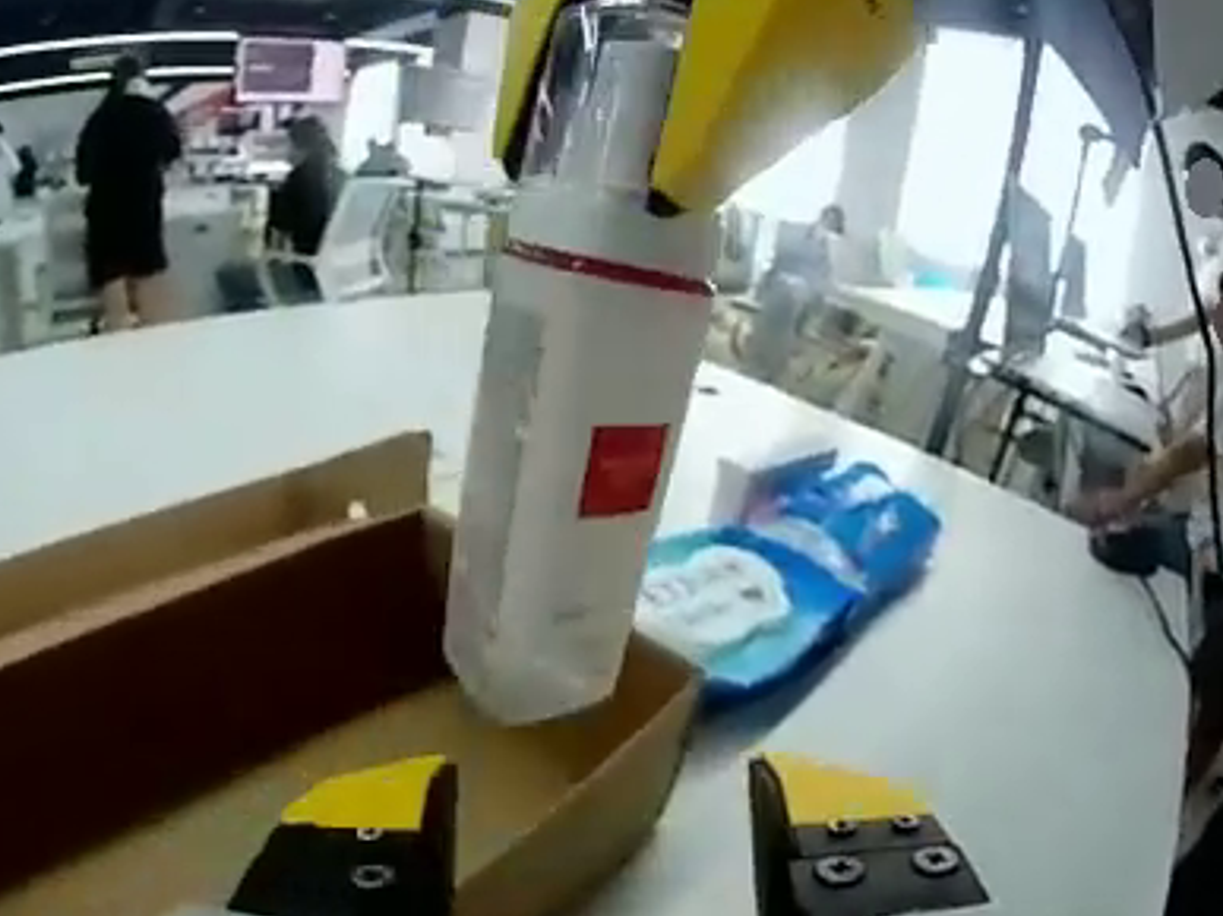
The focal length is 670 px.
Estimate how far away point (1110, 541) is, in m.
0.528
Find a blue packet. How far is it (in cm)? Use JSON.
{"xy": [756, 598], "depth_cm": 35.7}
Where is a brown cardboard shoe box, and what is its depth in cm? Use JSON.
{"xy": [74, 728], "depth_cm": 17.5}
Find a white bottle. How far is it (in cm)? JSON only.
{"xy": [602, 282], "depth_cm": 8.9}
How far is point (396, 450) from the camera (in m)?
0.323
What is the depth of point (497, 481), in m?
0.105
